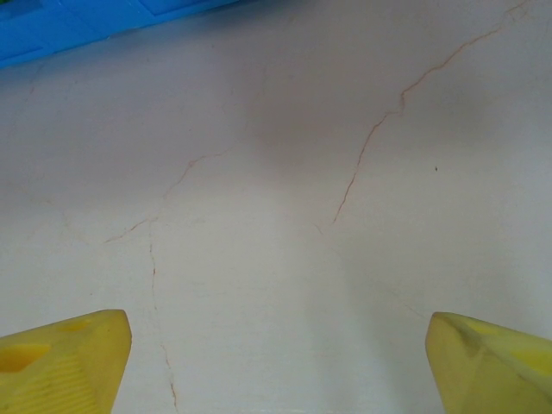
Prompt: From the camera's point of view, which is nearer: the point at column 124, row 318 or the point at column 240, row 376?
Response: The point at column 124, row 318

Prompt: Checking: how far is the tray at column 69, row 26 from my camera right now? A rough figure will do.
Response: About 219 mm

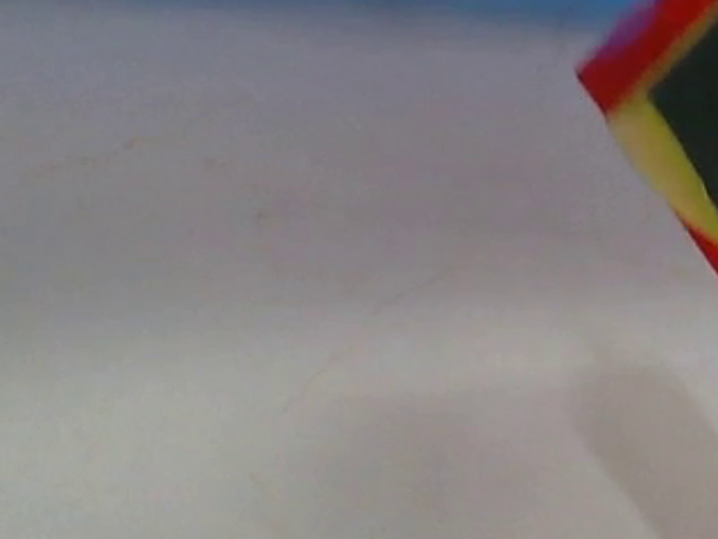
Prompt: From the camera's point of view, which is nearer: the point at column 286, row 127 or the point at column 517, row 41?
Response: The point at column 286, row 127

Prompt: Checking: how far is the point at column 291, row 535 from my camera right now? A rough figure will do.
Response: About 237 mm

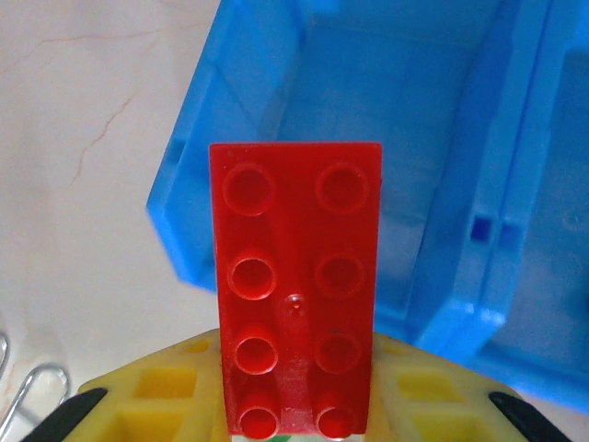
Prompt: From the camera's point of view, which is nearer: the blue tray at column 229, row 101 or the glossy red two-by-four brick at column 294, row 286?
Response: The glossy red two-by-four brick

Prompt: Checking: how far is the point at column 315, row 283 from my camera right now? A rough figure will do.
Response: About 70 mm

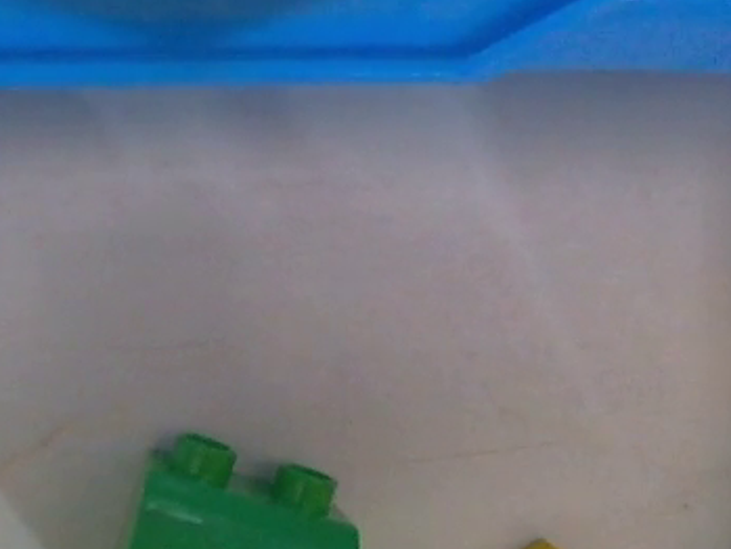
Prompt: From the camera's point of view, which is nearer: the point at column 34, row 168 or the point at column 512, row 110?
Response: The point at column 34, row 168

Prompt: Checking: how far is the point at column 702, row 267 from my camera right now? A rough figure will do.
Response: About 149 mm

